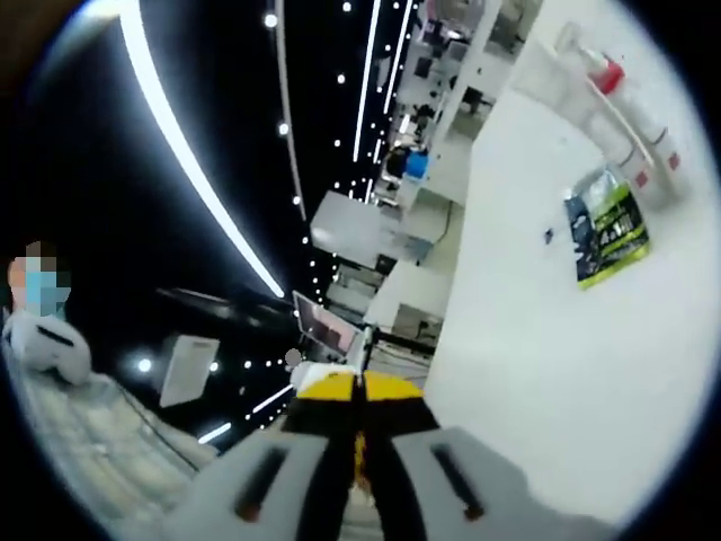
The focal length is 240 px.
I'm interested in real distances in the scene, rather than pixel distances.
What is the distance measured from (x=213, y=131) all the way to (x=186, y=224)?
1.042 metres

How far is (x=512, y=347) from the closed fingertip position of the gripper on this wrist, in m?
0.273

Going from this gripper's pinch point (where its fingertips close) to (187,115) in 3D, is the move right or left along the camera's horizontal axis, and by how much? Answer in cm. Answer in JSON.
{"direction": "left", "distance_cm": 162.0}

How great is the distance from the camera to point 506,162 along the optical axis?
19.35 inches

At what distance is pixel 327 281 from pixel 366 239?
65.42 inches

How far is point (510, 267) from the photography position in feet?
1.213

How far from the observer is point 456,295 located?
1.951ft

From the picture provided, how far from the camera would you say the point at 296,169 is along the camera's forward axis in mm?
3377

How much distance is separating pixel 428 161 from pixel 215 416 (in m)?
5.633

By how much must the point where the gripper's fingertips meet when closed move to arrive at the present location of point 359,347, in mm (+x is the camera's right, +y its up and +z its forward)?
(-14, -174, 532)

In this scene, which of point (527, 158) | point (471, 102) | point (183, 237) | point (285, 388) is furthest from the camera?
point (285, 388)

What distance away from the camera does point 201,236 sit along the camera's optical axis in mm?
2304

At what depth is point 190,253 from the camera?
7.292 ft

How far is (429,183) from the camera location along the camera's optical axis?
8.874 feet

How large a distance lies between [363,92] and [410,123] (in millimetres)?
1354

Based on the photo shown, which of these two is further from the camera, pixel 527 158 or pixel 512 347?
pixel 527 158

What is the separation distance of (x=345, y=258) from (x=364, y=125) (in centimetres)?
329.7

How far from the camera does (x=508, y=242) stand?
40.3 cm

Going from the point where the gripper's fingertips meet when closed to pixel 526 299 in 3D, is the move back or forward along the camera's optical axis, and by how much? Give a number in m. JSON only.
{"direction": "forward", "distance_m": 0.165}

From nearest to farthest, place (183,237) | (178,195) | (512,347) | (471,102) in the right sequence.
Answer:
(512,347), (178,195), (183,237), (471,102)

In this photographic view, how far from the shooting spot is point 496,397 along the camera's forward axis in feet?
0.872

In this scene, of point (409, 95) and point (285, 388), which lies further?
point (285, 388)

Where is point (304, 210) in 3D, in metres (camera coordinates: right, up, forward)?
(-1.091, 1.135, 4.410)

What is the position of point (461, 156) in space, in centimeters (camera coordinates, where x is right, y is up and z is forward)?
(108.0, 121.1, 217.3)

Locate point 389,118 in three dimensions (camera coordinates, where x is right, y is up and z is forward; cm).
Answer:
(69.2, 365.8, 491.4)

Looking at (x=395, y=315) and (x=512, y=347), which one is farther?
(x=395, y=315)

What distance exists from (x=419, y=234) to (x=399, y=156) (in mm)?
1280
